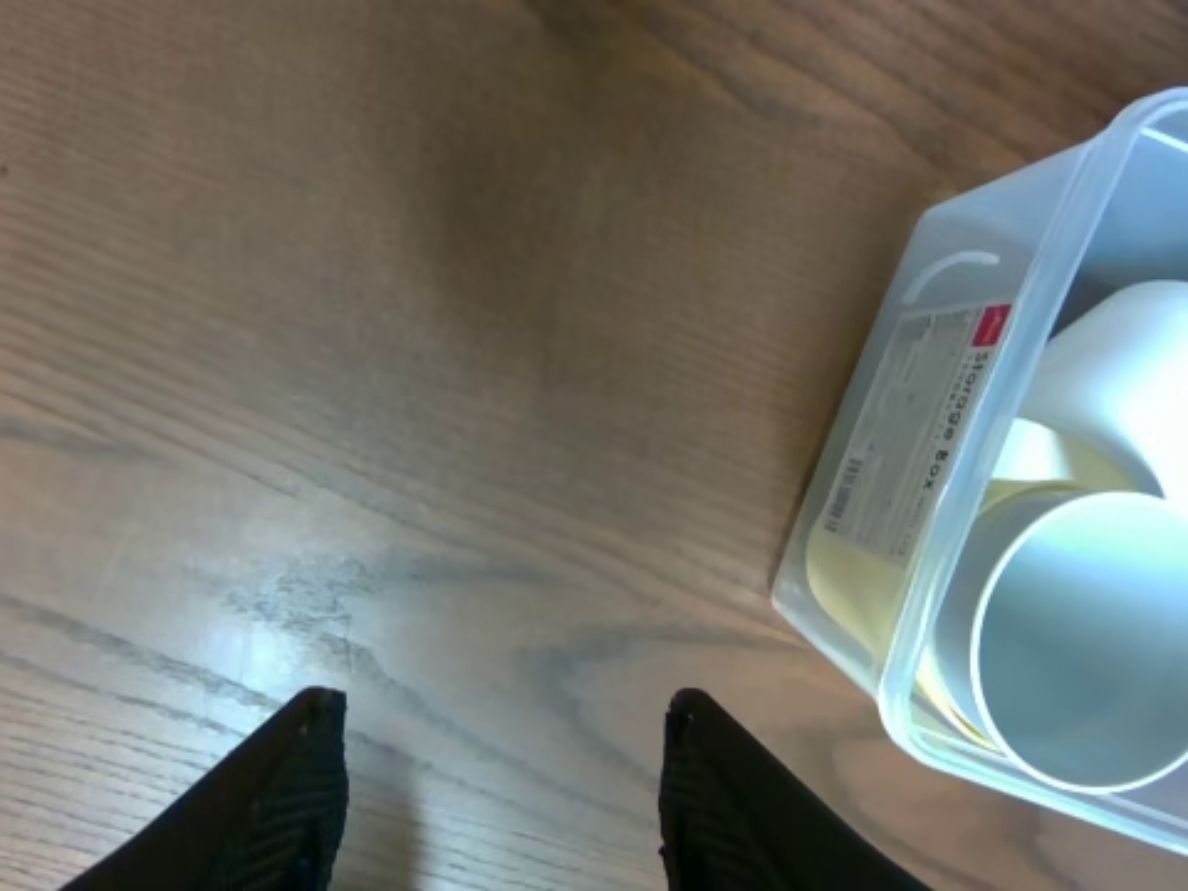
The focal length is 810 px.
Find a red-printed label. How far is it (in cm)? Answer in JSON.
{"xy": [993, 320], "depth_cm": 21.0}
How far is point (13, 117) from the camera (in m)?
0.26
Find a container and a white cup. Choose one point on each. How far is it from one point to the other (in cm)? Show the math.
Container: at (1142, 209), depth ≈ 23.1 cm
White cup: at (1087, 644), depth ≈ 21.6 cm
Offset in the image plane ≈ 12.6 cm
Depth offset = 23.1 − 21.6 = 1.5 cm
Distance = √(offset in the image plane² + depth offset²) = √(12.6² + 1.5²) = 12.7 cm
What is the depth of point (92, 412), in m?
0.27
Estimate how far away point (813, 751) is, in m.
0.32
